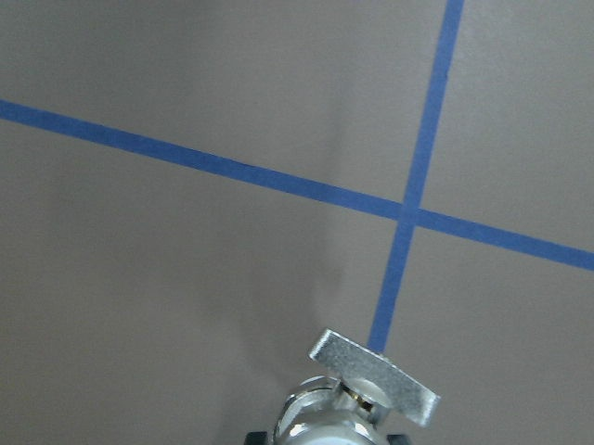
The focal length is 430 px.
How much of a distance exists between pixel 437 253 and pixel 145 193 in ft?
0.526

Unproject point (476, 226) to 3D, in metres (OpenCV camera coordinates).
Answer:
(0.098, 0.001, 0.235)

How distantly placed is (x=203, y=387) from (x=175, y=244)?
0.077m

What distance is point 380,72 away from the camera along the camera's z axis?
0.780 feet

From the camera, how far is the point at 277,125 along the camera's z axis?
234 mm

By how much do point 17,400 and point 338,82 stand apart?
0.781 ft

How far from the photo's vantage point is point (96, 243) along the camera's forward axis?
0.745 feet

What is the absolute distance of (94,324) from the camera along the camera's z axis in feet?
0.738

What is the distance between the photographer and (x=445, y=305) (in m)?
0.232

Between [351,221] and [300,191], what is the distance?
0.032 m

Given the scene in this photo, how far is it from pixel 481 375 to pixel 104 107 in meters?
0.248

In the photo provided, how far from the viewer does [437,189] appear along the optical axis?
236 millimetres

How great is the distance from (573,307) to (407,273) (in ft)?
0.306

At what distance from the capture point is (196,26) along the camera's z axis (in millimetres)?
236

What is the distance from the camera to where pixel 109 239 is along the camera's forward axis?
22.7 centimetres

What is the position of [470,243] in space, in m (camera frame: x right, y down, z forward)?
(0.094, 0.010, 0.235)

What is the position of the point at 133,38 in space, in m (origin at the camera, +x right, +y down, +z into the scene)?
(-0.089, -0.101, 0.234)

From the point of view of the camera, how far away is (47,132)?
229 mm
